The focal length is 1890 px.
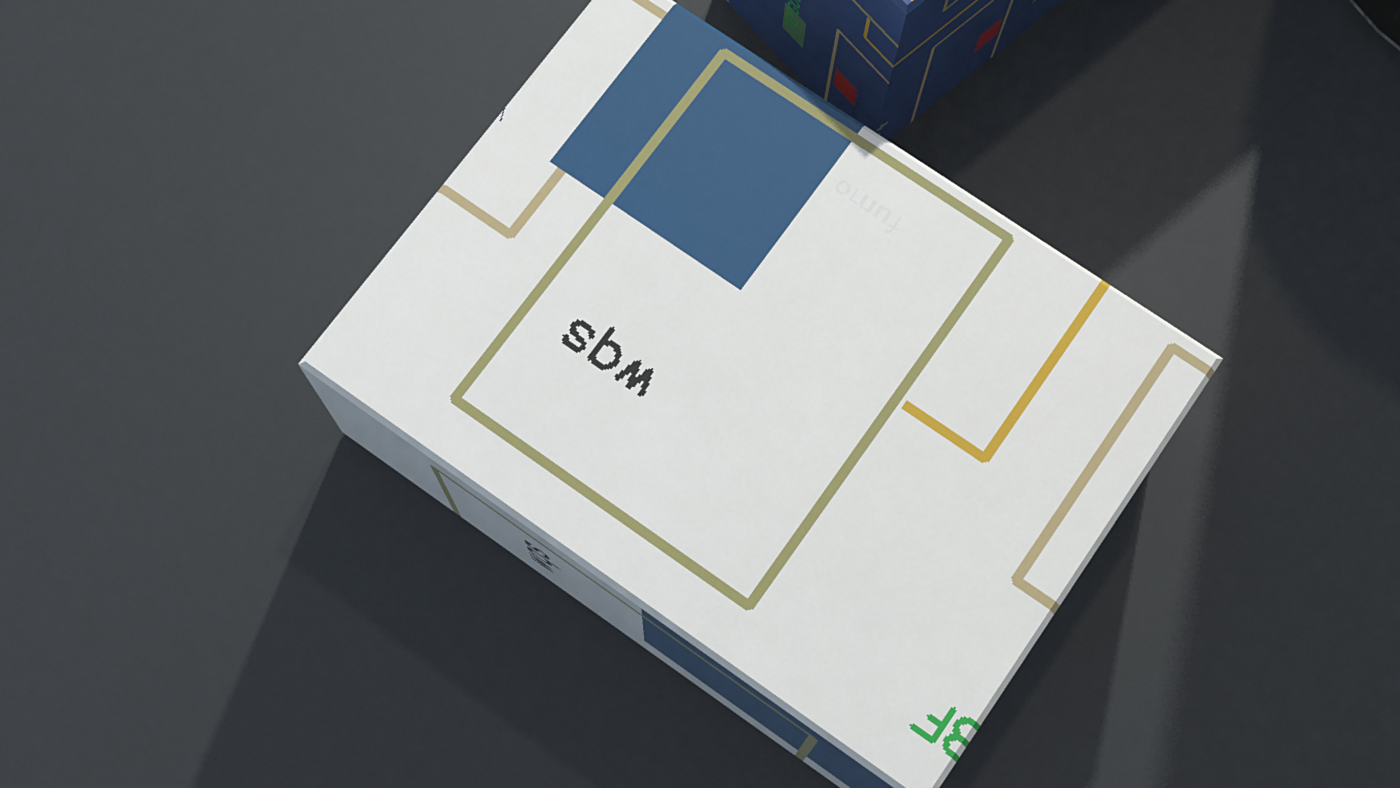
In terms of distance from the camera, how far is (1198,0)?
0.31 meters

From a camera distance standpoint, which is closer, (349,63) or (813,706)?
(813,706)

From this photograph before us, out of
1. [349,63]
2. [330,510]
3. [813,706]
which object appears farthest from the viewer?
[349,63]

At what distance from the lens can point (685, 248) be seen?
0.853ft

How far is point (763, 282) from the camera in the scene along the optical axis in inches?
10.19

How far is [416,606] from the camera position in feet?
0.93

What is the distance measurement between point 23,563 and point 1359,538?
0.20 metres

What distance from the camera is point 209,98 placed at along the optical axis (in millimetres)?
306

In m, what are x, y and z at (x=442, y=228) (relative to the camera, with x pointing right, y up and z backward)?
(-0.035, 0.023, -0.260)

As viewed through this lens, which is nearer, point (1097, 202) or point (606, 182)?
point (606, 182)

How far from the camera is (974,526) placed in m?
0.25

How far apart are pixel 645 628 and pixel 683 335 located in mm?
41

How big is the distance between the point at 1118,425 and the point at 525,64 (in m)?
0.12

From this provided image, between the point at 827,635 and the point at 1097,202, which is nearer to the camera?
the point at 827,635

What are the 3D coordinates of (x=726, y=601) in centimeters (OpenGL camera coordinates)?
(0.3, -2.7, -24.7)

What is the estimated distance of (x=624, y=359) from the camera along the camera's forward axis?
0.838 feet

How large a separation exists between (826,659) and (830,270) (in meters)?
0.05

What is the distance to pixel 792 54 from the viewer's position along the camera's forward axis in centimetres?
30.2

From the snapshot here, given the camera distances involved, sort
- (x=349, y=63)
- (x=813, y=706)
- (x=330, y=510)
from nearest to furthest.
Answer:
(x=813, y=706) → (x=330, y=510) → (x=349, y=63)

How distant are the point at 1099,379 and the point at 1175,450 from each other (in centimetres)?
4.2

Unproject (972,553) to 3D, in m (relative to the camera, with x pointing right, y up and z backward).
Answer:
(0.036, -0.021, -0.249)

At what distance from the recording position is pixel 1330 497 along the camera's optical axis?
0.29 meters

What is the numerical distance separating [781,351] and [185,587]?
0.10 meters
